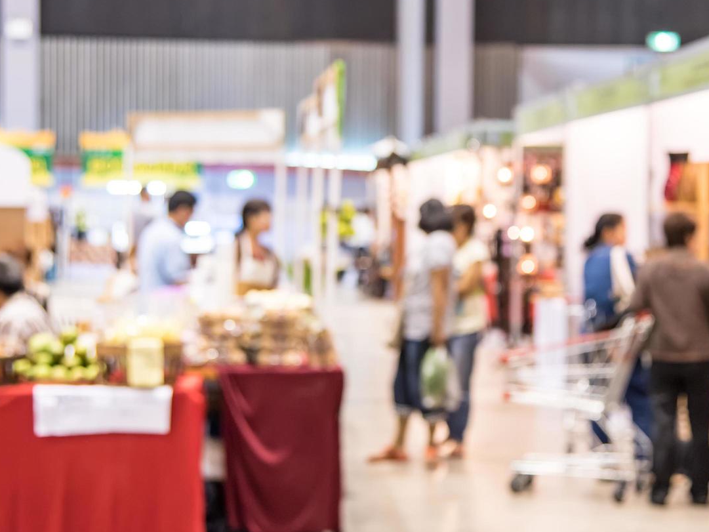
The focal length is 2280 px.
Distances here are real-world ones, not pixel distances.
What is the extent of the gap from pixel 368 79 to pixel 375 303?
7954 millimetres

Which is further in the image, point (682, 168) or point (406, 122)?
point (406, 122)

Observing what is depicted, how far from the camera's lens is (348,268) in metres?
46.4

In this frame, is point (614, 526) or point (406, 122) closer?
point (614, 526)

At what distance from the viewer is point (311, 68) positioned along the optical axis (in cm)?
4368

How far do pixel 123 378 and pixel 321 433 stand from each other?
1133 millimetres

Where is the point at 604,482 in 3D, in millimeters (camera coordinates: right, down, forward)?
(1347, 1167, 12263)

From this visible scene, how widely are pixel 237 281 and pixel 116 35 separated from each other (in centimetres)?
3040

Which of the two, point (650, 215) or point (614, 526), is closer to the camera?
point (614, 526)

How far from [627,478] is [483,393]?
24.3 ft

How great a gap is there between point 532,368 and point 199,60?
32.4m

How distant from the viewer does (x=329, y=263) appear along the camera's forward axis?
12112 millimetres

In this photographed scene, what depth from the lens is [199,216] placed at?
36.3 meters

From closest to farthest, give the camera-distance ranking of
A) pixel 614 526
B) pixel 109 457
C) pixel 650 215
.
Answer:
pixel 109 457, pixel 614 526, pixel 650 215

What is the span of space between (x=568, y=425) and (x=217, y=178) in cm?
3314

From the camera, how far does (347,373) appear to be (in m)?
21.5

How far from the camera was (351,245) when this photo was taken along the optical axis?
4596cm

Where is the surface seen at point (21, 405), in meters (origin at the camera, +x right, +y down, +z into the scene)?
(-1.26, 0.53, 8.60)

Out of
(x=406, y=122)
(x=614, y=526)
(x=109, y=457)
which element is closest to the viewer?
(x=109, y=457)

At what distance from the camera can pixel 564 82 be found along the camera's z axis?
42709 mm

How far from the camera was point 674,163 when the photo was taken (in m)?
14.1

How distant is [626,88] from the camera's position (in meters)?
14.5

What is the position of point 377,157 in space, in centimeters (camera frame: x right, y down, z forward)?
(38, -179, 3767)
